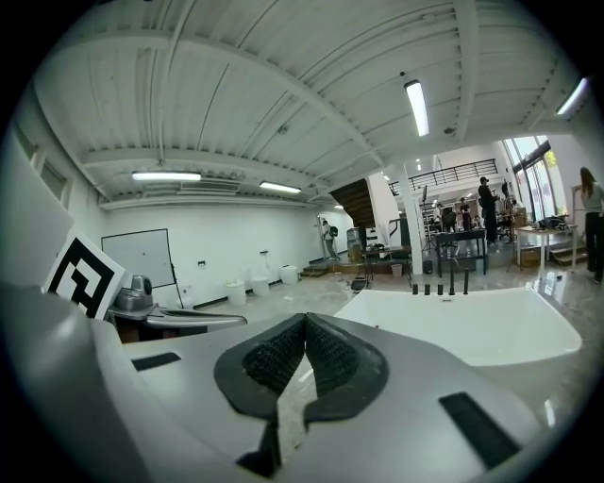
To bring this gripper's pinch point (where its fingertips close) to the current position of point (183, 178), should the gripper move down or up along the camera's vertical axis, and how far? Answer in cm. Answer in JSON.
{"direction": "up", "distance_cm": 115.1}

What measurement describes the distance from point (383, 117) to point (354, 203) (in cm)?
314.7

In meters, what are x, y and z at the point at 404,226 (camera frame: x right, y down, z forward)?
(2.468, -0.394, 3.219)

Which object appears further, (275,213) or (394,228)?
(275,213)

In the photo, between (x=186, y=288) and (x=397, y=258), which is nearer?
(x=186, y=288)

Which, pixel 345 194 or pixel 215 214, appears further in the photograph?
pixel 345 194

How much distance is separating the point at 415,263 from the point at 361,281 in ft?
4.51

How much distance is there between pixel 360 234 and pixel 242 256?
3744 mm

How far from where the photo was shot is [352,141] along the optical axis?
233.0 cm

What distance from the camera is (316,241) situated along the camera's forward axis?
5741 millimetres

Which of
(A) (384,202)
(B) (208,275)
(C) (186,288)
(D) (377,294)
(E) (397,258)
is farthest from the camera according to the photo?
(A) (384,202)

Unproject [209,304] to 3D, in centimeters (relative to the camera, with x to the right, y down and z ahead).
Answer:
(-230.5, 146.8, 283.7)

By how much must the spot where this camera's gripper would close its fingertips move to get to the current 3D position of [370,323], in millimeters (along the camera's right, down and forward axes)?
(587, 693, 1044)

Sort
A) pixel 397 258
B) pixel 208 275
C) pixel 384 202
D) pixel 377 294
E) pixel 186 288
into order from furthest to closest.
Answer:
pixel 384 202, pixel 397 258, pixel 208 275, pixel 186 288, pixel 377 294

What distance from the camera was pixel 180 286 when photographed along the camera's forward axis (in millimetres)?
2400

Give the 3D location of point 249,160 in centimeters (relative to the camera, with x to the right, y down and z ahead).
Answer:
(-111.5, -157.4, 242.5)

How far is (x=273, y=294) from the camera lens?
325.9 cm

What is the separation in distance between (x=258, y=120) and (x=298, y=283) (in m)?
3.77

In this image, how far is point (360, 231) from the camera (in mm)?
4695

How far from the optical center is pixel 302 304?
2533 mm

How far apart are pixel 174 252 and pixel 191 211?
1.02m

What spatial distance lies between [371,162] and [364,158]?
1.116 feet

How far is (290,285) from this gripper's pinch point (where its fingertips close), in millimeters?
3960

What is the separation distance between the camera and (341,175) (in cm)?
385.2

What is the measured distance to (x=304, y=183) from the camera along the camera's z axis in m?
3.53

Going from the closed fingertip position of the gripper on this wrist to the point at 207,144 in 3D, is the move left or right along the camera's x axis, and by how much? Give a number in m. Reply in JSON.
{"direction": "left", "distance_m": 1.579}

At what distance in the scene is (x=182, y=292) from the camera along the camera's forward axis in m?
2.21
